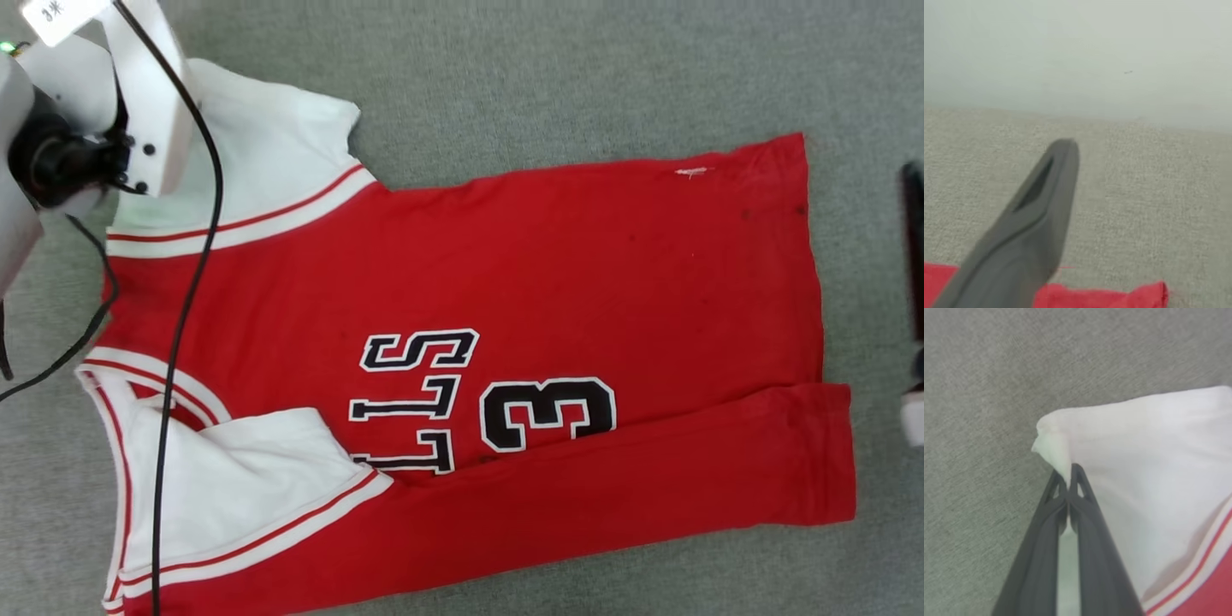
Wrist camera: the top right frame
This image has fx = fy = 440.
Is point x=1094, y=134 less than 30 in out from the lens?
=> Yes
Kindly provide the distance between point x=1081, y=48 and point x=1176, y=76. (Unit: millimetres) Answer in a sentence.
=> The distance from point x=1081, y=48 to point x=1176, y=76 is 121 mm.
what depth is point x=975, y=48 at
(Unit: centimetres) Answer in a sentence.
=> In camera coordinates, point x=975, y=48 has a depth of 57.1 cm.
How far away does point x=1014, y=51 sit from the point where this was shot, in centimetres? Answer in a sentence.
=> The range from the camera to point x=1014, y=51 is 56.1 cm.
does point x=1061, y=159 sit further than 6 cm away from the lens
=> Yes
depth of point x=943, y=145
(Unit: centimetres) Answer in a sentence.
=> In camera coordinates, point x=943, y=145 has a depth of 37.1 cm.
